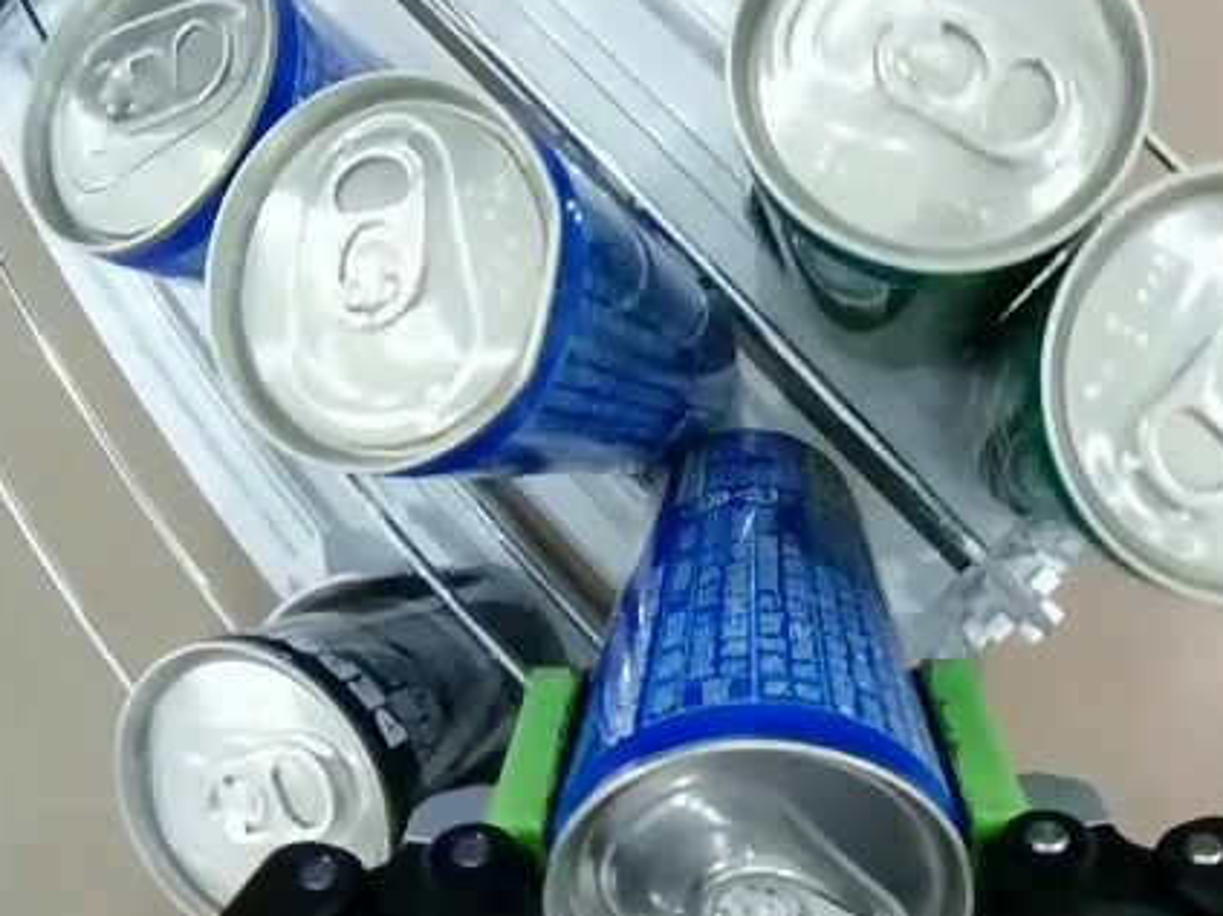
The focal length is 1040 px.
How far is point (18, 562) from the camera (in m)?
0.280
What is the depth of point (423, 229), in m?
0.118
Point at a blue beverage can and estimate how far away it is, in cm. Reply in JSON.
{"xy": [438, 301], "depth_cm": 11.8}
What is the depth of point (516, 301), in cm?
11.7
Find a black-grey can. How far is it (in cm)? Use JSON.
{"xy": [313, 726], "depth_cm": 14.0}
